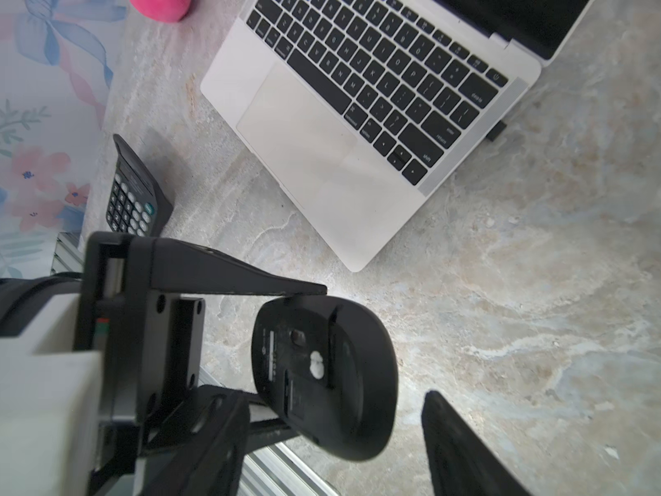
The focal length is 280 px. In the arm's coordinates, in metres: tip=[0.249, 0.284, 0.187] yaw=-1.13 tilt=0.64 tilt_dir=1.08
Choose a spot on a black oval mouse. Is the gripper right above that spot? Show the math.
Black oval mouse: pixel (345, 386)
Going straight down, the gripper lands at: (346, 398)
Error right in the image ≈ -0.001 m
Error up in the image ≈ 0.003 m
Image right, in the arm's axes = (cos(yaw), sin(yaw)) = (cos(-1.13), sin(-1.13)) = (0.427, -0.904)
Image up, in the arm's axes = (-sin(yaw), cos(yaw)) = (0.904, 0.427)
Move = error right × image right + error up × image up = -0.001 × (0.427, -0.904) + 0.003 × (0.904, 0.427) = (0.002, 0.002) m
Goal = tip + move = (0.249, 0.284) + (0.002, 0.002) = (0.251, 0.286) m
Length of the move = √(0.002² + 0.002²) = 0.003 m
Lined up (within 0.02 m)? 0.003 < 0.02, so yes
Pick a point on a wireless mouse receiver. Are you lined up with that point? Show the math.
Wireless mouse receiver: pixel (496, 130)
Going straight down, the gripper lands at: (346, 398)
Error right in the image ≈ 0.064 m
Error up in the image ≈ 0.145 m
Image right, in the arm's axes = (cos(yaw), sin(yaw)) = (cos(-1.13), sin(-1.13)) = (0.427, -0.904)
Image up, in the arm's axes = (-sin(yaw), cos(yaw)) = (0.904, 0.427)
Move = error right × image right + error up × image up = 0.064 × (0.427, -0.904) + 0.145 × (0.904, 0.427) = (0.158, 0.004) m
Goal = tip + move = (0.249, 0.284) + (0.158, 0.004) = (0.407, 0.288) m
Length of the move = √(0.158² + 0.004²) = 0.158 m
Lined up (within 0.02 m)? 0.158 ≥ 0.02, so no
